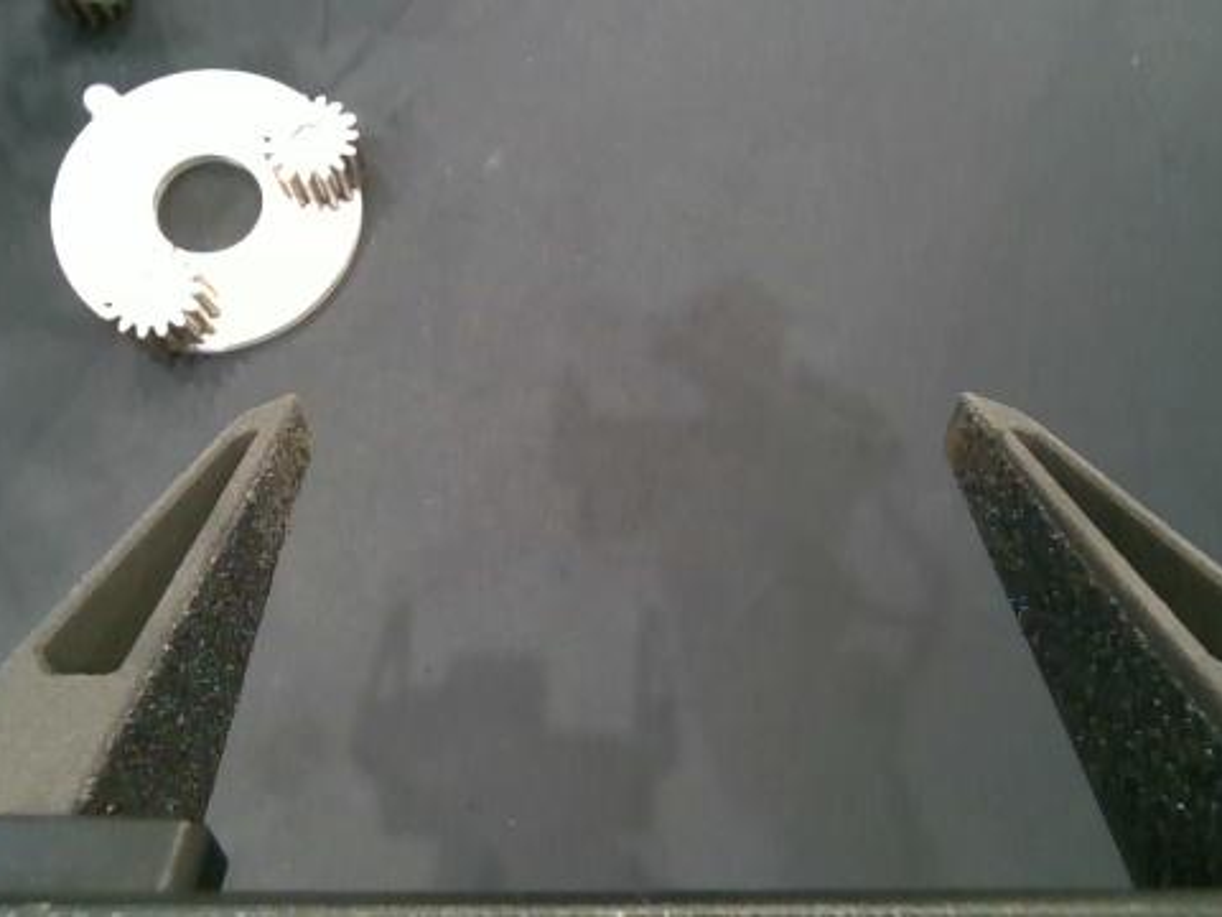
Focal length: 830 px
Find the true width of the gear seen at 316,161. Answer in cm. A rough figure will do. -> 4 centimeters.
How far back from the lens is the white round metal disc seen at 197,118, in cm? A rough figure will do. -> 38 centimeters.
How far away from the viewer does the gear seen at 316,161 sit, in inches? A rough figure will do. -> 14 inches.
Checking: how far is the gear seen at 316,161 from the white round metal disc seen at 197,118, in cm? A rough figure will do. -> 7 centimeters.
